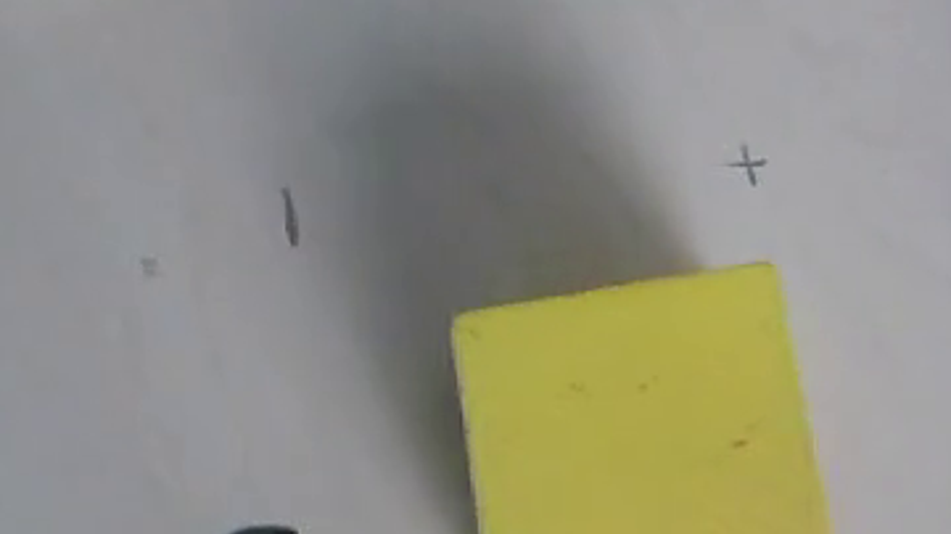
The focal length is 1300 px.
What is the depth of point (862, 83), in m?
0.314
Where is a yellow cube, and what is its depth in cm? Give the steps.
Location: (640, 445)
Edges: (475, 488), (808, 431)
Size in the image = √((808 - 475)² + (488 - 431)²) = 338 px
Physical size ≈ 5.9 cm
Depth = focal length × physical size / size in the image = 1300 × 5.9 / 338 = 22.7 cm
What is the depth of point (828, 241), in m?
0.304
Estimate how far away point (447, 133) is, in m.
0.305
